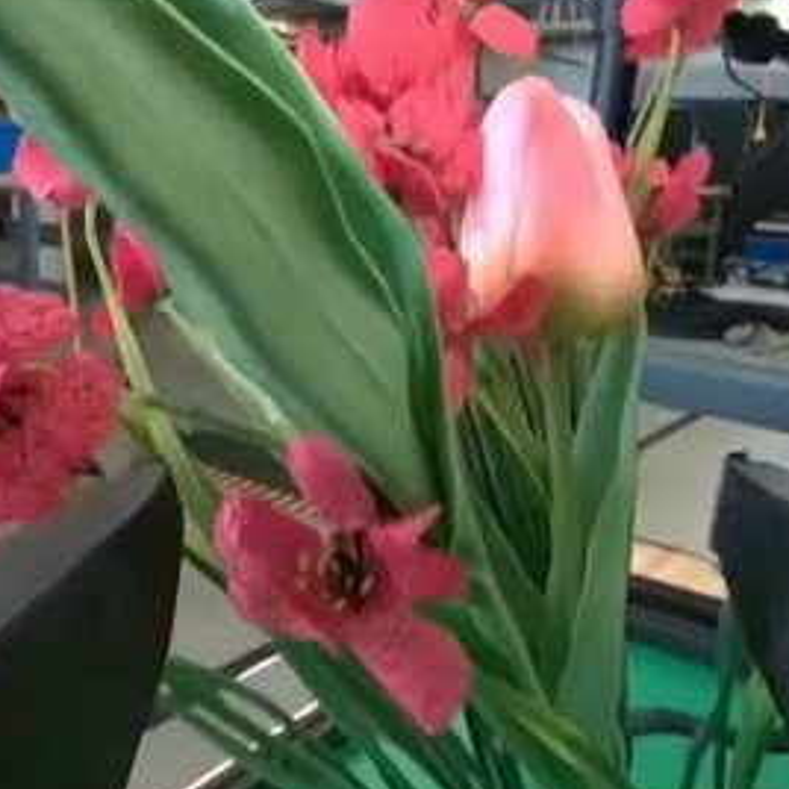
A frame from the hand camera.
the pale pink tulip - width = 3 centimetres
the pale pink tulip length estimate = 4 centimetres
